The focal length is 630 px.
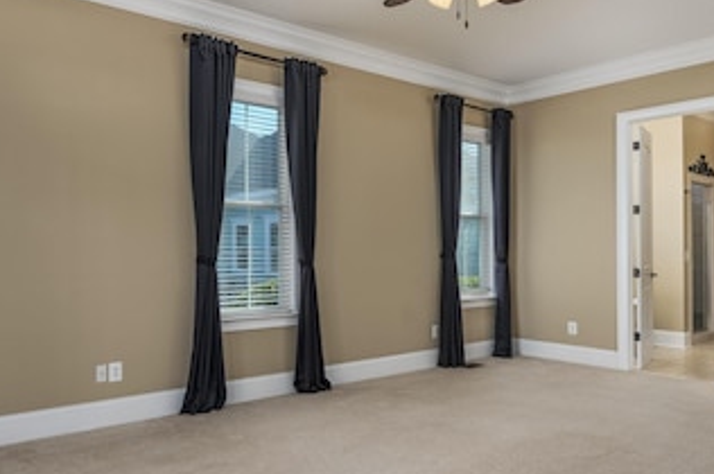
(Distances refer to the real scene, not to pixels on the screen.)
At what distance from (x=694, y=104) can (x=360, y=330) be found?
351 centimetres

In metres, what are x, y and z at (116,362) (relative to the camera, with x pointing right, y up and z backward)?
(-1.61, -0.84, -4.09)

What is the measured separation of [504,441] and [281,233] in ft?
7.78

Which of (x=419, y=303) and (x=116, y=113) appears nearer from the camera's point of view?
(x=116, y=113)

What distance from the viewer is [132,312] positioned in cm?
417

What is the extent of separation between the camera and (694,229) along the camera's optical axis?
332 inches

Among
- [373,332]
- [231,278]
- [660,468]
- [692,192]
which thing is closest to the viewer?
[660,468]

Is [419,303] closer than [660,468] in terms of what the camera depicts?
No

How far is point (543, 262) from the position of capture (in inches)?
271

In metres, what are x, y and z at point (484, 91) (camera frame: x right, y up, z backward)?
(1.33, 1.54, -6.91)

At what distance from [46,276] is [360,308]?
271 centimetres

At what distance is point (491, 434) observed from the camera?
13.3ft

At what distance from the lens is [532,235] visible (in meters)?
7.01

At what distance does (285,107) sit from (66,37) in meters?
1.71

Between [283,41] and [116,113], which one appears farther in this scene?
[283,41]

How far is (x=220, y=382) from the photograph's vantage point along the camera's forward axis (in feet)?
14.7

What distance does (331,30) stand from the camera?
5.23 meters

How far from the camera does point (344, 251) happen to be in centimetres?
553

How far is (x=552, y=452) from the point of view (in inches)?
147

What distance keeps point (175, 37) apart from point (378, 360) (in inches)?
127

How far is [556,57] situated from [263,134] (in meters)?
2.89

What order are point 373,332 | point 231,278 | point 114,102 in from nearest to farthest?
point 114,102, point 231,278, point 373,332

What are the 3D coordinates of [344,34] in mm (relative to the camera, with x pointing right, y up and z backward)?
(-125, 1685, -5341)
